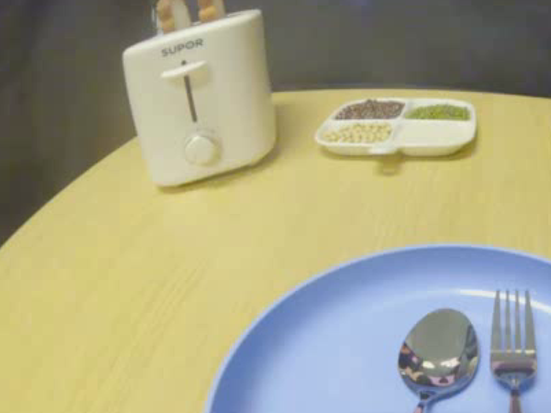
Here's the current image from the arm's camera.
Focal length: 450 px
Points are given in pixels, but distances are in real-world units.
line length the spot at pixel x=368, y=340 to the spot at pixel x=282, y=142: 33.2 cm.
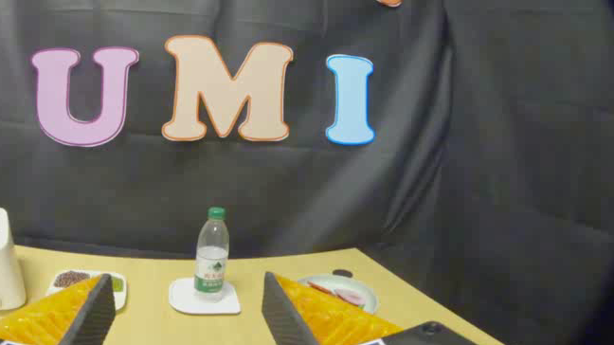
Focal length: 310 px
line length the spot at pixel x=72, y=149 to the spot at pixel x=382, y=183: 92.3 cm.
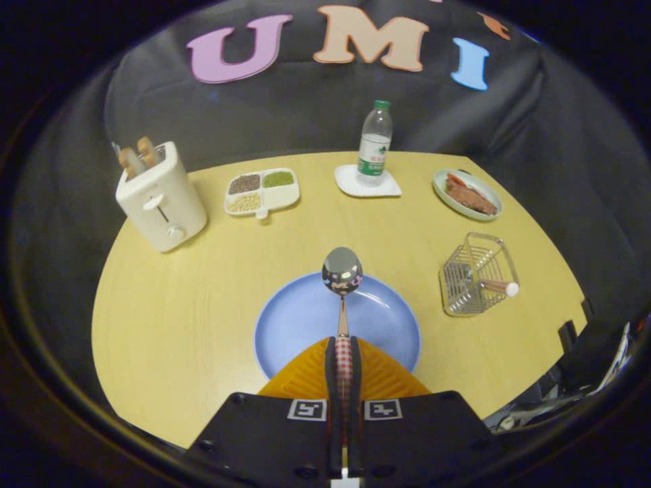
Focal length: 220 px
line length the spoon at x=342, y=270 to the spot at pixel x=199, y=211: 31.4 cm.
